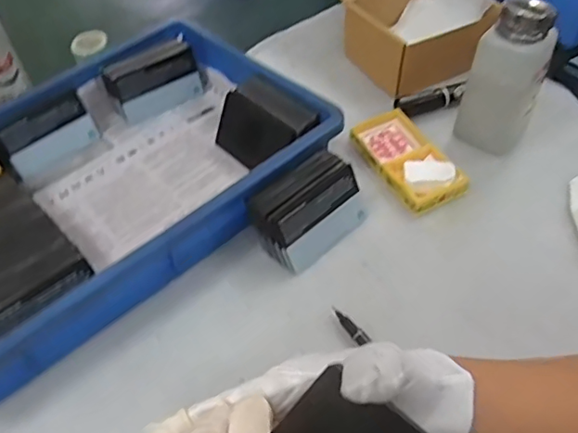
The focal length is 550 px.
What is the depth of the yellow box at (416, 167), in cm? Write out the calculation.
Edges: (365, 120), (447, 202)
Physical size ≈ 10.3 cm
Size in pixels = √((447 - 365)² + (202 - 120)²) = 116 px
Distance from the camera = focal length · physical size / size in pixels = 550 · 10.3 / 116 = 48.8 cm
